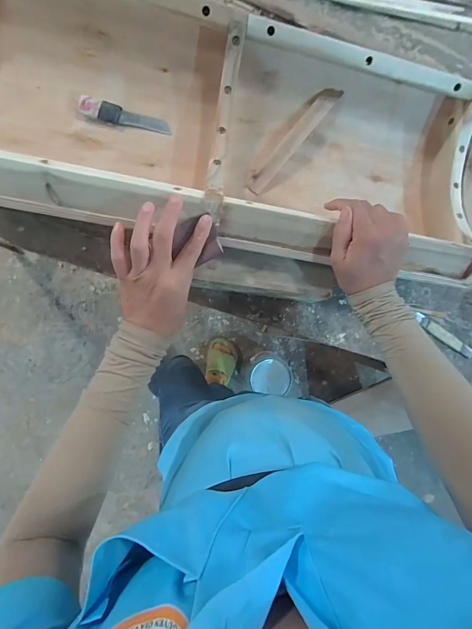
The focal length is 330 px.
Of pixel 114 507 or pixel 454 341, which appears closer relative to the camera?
pixel 454 341

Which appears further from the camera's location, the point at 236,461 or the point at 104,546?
the point at 236,461

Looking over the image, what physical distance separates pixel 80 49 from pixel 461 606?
642 millimetres

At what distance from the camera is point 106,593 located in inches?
8.44

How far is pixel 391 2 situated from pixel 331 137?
0.250 m

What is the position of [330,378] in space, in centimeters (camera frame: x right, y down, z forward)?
(39.2, 26.4, 136.0)

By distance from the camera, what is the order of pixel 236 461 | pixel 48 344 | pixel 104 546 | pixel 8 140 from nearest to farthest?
pixel 104 546, pixel 236 461, pixel 8 140, pixel 48 344

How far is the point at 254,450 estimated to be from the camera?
348 mm

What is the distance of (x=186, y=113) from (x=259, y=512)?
0.477 metres

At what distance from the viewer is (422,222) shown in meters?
0.493

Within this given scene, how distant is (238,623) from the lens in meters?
0.163

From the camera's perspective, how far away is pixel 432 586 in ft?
0.613

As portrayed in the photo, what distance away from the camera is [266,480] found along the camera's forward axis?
307 mm

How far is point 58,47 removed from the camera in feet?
1.371

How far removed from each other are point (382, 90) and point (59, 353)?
123.3 centimetres

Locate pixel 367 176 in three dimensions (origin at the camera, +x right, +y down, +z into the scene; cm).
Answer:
(19.7, -20.8, 49.3)

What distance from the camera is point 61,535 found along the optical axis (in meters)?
0.300

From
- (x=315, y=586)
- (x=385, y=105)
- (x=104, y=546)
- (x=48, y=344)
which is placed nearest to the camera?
(x=315, y=586)

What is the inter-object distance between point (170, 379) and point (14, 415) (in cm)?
79.4

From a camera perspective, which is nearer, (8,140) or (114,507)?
(8,140)

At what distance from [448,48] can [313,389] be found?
3.688 feet

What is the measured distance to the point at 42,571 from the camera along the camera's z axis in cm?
28.8

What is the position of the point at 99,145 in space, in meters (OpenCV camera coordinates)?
(-0.175, -0.216, 0.420)
